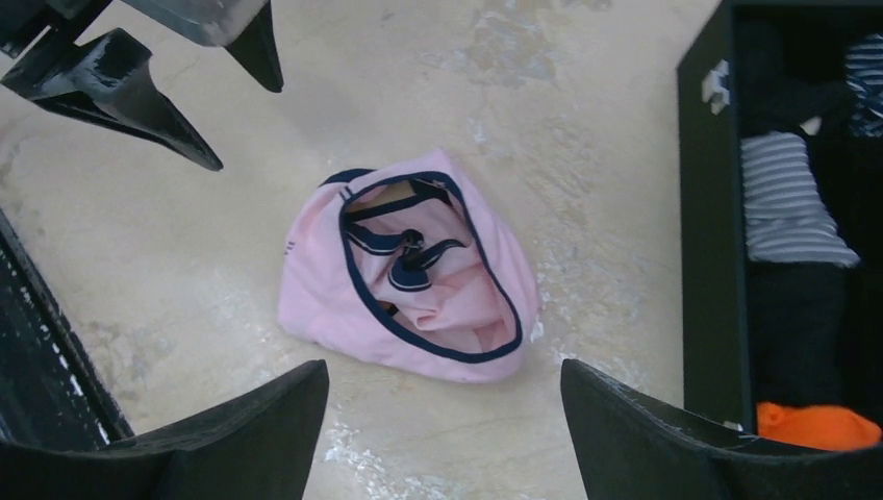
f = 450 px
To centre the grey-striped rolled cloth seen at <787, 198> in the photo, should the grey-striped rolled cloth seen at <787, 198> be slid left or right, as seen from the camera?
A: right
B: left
B: left

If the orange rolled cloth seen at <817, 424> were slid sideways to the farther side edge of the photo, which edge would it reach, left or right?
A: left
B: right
A: left

